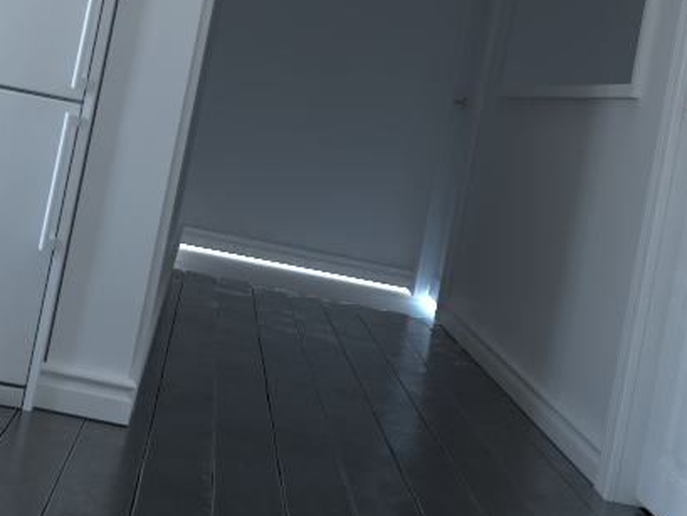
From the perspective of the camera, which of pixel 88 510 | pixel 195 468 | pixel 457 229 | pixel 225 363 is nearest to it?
pixel 88 510

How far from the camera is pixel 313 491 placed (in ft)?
12.3

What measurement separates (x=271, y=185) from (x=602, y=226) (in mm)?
4037

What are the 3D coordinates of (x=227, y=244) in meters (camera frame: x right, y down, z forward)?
(-0.68, -0.08, 8.79)

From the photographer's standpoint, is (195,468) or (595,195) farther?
(595,195)

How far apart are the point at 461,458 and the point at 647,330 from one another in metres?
0.66

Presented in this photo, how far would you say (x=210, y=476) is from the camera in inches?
145

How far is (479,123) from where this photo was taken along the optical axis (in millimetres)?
7537

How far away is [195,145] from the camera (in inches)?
338

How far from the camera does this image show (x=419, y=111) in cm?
881

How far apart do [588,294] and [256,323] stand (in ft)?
5.75

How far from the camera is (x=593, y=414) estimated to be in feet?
15.5

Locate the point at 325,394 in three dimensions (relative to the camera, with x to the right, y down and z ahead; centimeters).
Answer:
(-7, 44, 505)

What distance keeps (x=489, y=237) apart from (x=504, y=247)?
1.20ft

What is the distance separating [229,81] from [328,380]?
12.2 feet

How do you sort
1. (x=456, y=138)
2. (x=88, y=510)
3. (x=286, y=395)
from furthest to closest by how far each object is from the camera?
1. (x=456, y=138)
2. (x=286, y=395)
3. (x=88, y=510)

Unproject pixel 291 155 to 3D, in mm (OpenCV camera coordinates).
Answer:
(-307, -603, 8779)

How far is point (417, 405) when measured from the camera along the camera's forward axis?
5213 mm

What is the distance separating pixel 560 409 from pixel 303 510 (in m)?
1.69

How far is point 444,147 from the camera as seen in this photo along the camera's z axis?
849 cm

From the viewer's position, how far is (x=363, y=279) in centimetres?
887

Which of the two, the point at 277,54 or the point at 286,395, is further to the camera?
the point at 277,54

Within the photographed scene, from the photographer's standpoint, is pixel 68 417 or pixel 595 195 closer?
pixel 68 417
